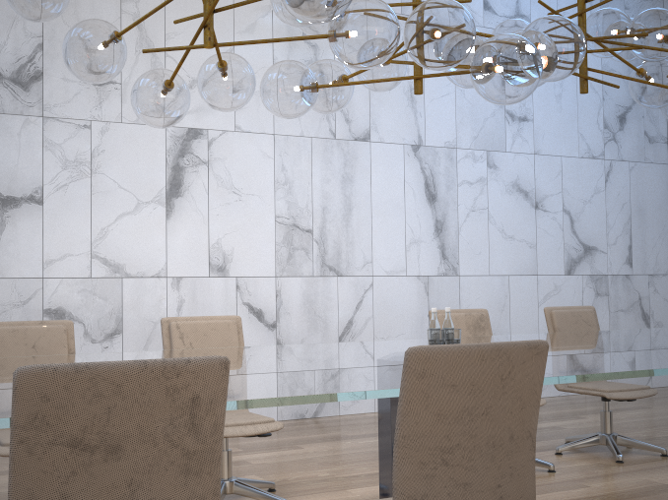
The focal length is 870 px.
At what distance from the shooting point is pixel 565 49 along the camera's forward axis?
3714 millimetres

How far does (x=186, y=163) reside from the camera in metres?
7.22

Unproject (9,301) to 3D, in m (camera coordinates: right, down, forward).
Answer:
(-2.45, 0.39, 6.44)

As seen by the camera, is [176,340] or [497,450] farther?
[176,340]

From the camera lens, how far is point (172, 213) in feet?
23.4

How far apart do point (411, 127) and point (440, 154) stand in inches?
16.4

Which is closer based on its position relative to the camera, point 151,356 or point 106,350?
point 151,356

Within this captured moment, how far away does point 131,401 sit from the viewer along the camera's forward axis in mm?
1915

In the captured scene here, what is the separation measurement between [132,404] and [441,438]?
2.93 feet

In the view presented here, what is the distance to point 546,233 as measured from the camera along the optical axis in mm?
9203

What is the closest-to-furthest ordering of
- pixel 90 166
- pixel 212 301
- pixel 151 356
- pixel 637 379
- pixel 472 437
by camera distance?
pixel 472 437 → pixel 151 356 → pixel 90 166 → pixel 212 301 → pixel 637 379

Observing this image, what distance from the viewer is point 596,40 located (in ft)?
15.2

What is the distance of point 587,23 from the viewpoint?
5078 mm

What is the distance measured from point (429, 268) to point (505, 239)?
1.00 metres

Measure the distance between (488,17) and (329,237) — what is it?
2945 millimetres

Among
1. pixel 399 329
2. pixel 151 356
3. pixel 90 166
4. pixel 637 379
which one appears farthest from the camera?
pixel 637 379

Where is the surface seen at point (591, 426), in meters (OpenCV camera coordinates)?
(2.07, 1.43, 7.22)

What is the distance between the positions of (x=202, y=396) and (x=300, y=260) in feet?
18.8

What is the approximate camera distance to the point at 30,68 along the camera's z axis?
6.60m

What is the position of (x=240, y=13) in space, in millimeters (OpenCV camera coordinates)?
(-808, -2054, 7535)

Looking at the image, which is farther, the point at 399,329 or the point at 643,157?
the point at 643,157

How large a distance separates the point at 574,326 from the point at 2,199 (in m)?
4.32

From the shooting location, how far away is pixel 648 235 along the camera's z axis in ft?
32.7
